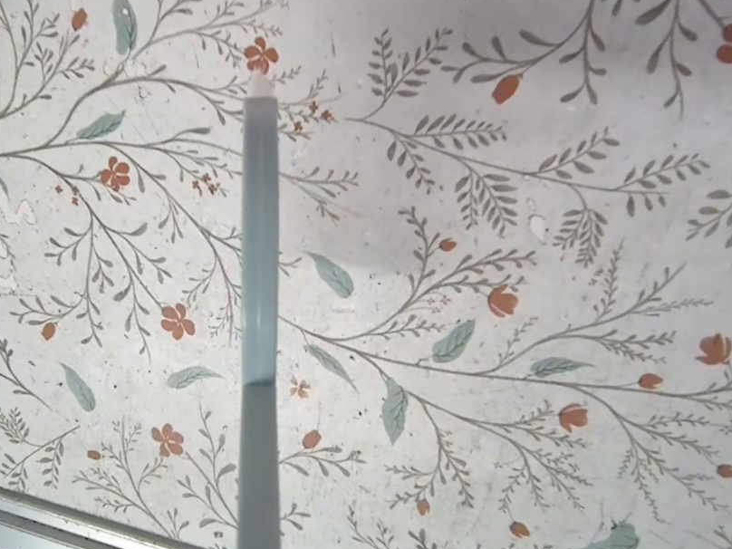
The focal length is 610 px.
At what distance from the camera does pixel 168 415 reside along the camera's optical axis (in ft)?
1.001

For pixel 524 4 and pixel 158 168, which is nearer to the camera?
pixel 524 4

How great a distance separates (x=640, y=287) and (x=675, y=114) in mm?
61

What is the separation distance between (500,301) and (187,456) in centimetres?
17.4

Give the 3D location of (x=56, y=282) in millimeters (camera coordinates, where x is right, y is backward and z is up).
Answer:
(-165, -301, -4)

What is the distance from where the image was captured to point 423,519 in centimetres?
29.5

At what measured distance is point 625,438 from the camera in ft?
0.906

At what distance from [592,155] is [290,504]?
202 millimetres

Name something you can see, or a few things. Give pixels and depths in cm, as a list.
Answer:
- desk [623, 184]: 26.0 cm
- brush [261, 371]: 13.1 cm

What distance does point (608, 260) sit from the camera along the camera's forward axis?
0.265m

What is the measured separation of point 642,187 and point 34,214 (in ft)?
0.912

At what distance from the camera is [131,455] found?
1.024 feet

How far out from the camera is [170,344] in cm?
29.8

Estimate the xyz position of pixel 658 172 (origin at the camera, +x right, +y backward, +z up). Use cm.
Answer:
(10.7, -25.8, 3.4)

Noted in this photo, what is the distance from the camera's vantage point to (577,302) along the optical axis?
26.9 centimetres

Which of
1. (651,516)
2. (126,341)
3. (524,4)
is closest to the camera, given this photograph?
(524,4)

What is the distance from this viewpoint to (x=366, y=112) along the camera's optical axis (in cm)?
26.8

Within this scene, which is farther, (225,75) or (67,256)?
(67,256)
